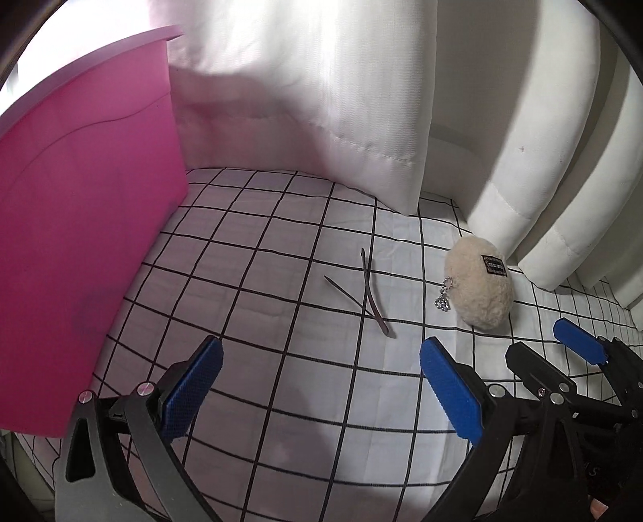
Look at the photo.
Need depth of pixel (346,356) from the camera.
The depth of pixel (346,356) is 6.2 inches.
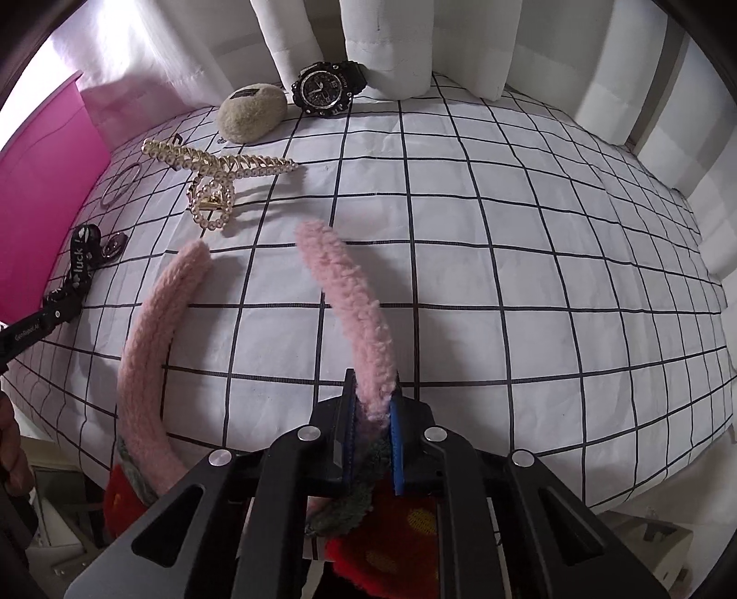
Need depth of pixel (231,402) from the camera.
The depth of pixel (231,402) is 4.9 inches.
